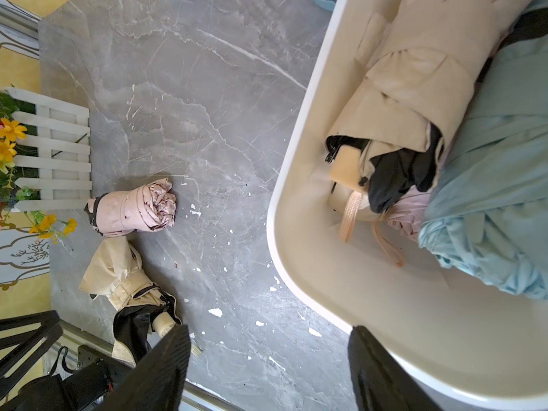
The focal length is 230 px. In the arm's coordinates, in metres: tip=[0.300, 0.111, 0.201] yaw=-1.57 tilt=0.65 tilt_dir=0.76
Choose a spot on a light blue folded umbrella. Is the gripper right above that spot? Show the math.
Light blue folded umbrella: pixel (515, 178)
Where the gripper would land: (308, 289)
Offset right in the picture: about 0.104 m
Offset up in the picture: about 0.065 m
Picture right, in the arm's axes = (cos(yaw), sin(yaw)) = (cos(-1.57), sin(-1.57)) = (0.001, -1.000)
Picture up, in the arm's axes = (-sin(yaw), cos(yaw)) = (1.000, 0.001)
Move = offset right * picture right + offset up * picture up = 0.104 * (0.001, -1.000) + 0.065 * (1.000, 0.001) = (0.065, -0.104) m
Goal = tip + move = (0.300, 0.111) + (0.065, -0.104) = (0.365, 0.007) m
Distance to move = sqrt(0.065^2 + (-0.104)^2) = 0.123 m
Lined up (within 0.02 m)? 0.123 >= 0.02, so no
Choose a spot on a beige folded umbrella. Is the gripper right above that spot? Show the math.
Beige folded umbrella: pixel (409, 89)
Where the gripper would land: (308, 289)
Offset right in the picture: about 0.055 m
Offset up in the picture: about 0.115 m
Picture right, in the arm's axes = (cos(yaw), sin(yaw)) = (cos(-1.57), sin(-1.57)) = (0.001, -1.000)
Picture up, in the arm's axes = (-sin(yaw), cos(yaw)) = (1.000, 0.001)
Move = offset right * picture right + offset up * picture up = 0.055 * (0.001, -1.000) + 0.115 * (1.000, 0.001) = (0.115, -0.055) m
Goal = tip + move = (0.300, 0.111) + (0.115, -0.055) = (0.415, 0.056) m
Distance to move = sqrt(0.115^2 + (-0.055)^2) = 0.127 m
Lined up (within 0.02 m)? 0.127 >= 0.02, so no
